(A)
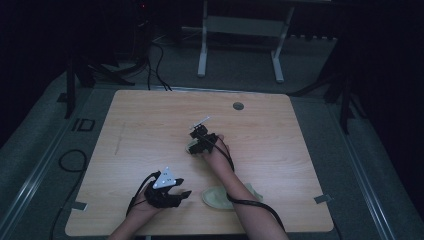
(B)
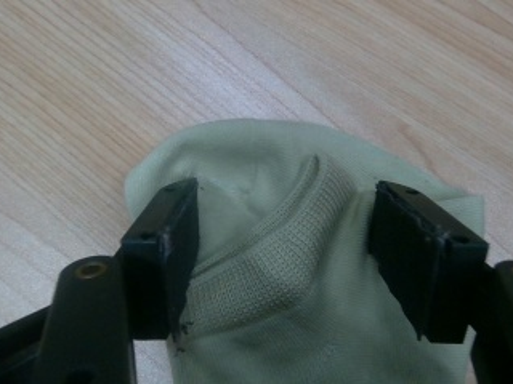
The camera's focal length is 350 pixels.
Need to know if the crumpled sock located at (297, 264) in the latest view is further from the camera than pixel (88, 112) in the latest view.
Nope.
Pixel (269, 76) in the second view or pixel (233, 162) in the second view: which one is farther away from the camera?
Pixel (269, 76) in the second view.
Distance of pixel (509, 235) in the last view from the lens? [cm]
11.3cm.
